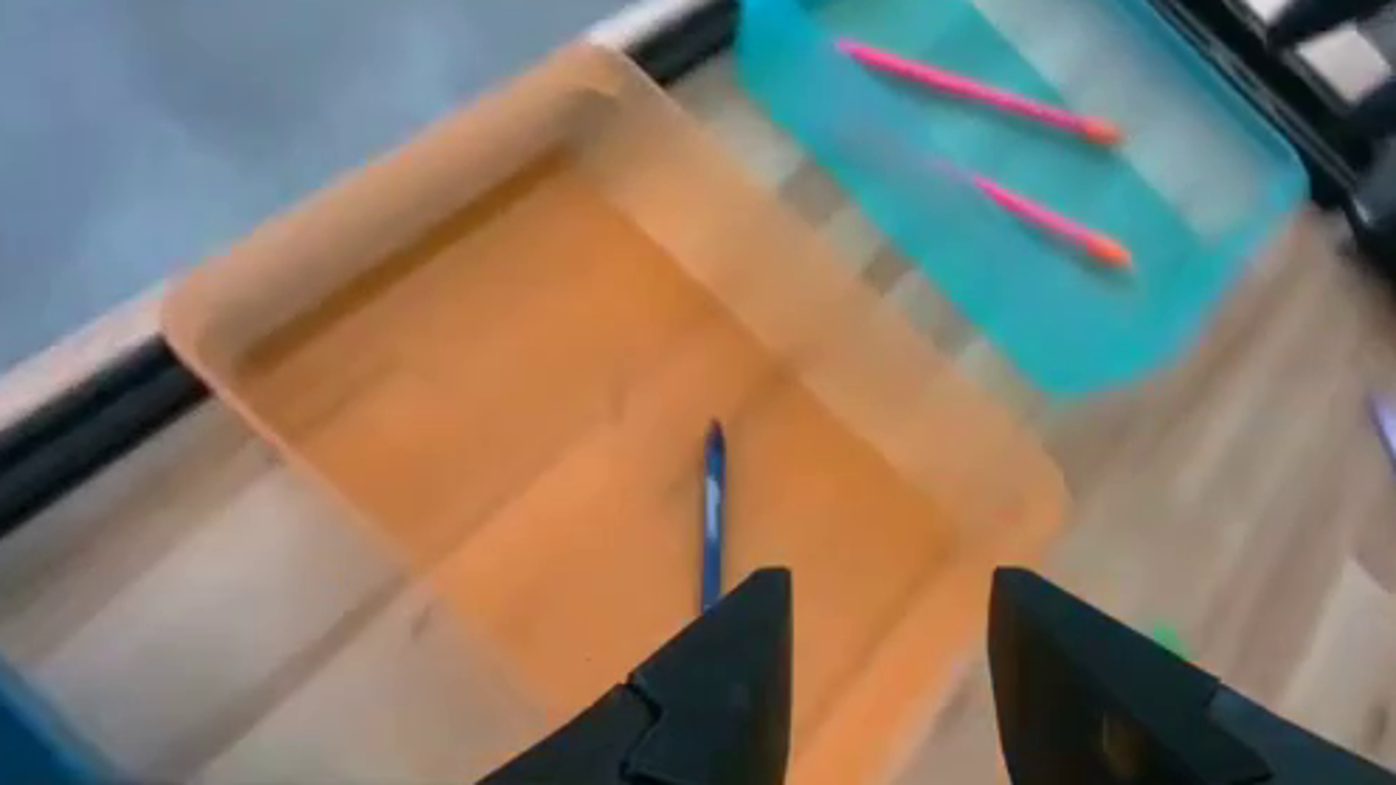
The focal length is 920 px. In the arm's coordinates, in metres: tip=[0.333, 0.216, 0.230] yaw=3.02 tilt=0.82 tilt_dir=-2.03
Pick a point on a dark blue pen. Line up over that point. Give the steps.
Dark blue pen: at (713, 513)
Where the gripper would land: (630, 771)
Gap right in the image ≈ 0.024 m
Gap up in the image ≈ 0.099 m
Image right, in the arm's axes = (cos(yaw), sin(yaw)) = (cos(3.02), sin(3.02)) = (-0.993, 0.121)
Image up, in the arm's axes = (-sin(yaw), cos(yaw)) = (-0.121, -0.993)
Move = gap right * image right + gap up * image up = 0.024 * (-0.993, 0.121) + 0.099 * (-0.121, -0.993) = (-0.036, -0.095) m
Goal = tip + move = (0.333, 0.216) + (-0.036, -0.095) = (0.297, 0.121) m
Length of the move = sqrt((-0.036)^2 + (-0.095)^2) = 0.102 m
Lined up before the move (within 0.02 m)? 0.102 >= 0.02, so no
